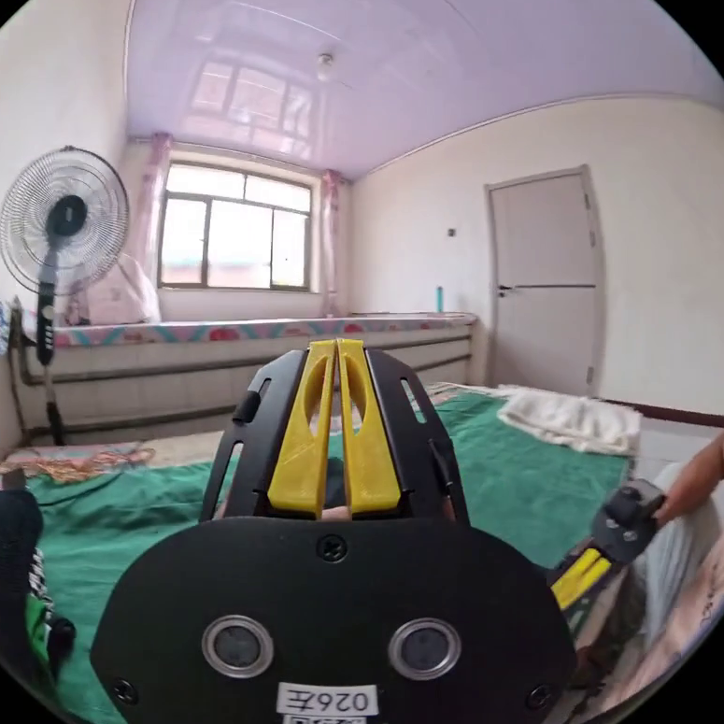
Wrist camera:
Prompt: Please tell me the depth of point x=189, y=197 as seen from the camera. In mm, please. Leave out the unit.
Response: 2477

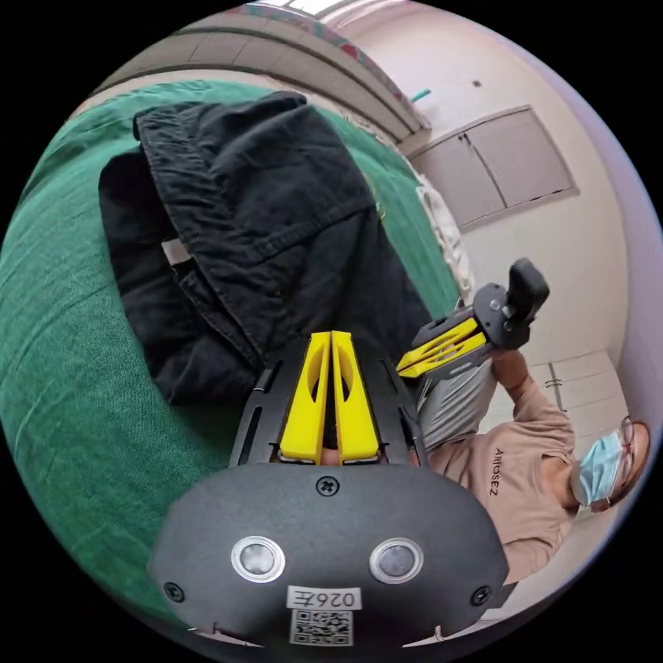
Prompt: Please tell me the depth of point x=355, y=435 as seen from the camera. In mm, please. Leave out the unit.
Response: 67

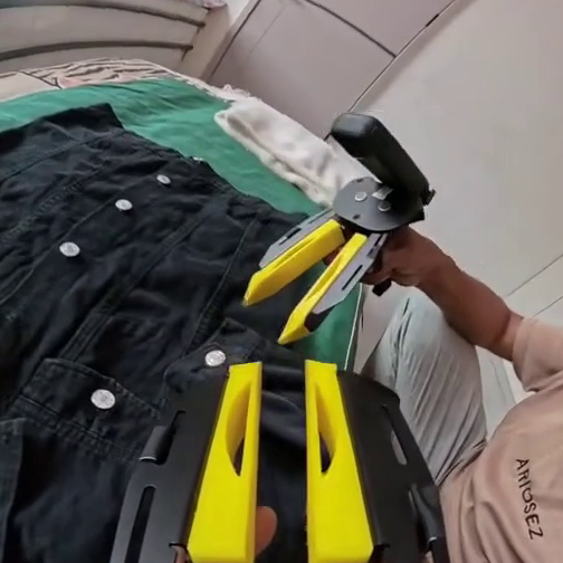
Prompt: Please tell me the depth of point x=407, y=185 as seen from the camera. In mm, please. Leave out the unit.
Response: 284

